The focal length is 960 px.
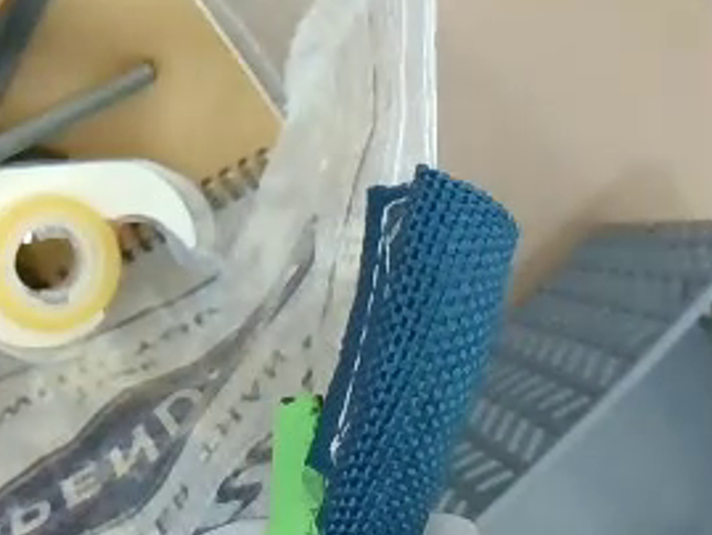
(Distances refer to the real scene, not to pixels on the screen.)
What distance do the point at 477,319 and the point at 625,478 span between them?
1.251 feet

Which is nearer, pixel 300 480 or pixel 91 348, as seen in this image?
pixel 300 480

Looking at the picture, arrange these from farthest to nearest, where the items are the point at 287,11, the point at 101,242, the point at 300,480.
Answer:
the point at 287,11 → the point at 101,242 → the point at 300,480

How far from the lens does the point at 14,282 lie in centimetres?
29.7

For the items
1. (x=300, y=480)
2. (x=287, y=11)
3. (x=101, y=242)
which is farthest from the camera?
(x=287, y=11)

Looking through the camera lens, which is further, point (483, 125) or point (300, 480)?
point (483, 125)

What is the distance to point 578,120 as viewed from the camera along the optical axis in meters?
0.415

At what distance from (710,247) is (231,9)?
0.655ft

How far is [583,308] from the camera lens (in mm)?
364

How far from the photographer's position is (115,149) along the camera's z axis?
0.325 m

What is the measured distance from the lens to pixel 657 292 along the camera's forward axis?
0.321m

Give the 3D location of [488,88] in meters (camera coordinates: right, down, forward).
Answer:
(0.057, -0.076, 0.402)

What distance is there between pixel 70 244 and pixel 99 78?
0.058m

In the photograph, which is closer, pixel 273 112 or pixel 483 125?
pixel 273 112

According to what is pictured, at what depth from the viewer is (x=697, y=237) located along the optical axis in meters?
0.336

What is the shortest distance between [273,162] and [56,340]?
0.092 m

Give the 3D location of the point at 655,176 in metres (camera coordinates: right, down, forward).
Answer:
(0.139, -0.041, 0.429)

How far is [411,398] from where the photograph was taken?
92 mm

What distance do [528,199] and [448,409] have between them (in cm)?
32.8

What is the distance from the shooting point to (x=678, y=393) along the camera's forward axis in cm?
44.4

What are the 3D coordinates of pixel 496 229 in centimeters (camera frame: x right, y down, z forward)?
(1.3, -0.4, 9.0)

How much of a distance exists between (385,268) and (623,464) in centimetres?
38.2

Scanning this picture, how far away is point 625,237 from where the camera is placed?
0.391 m
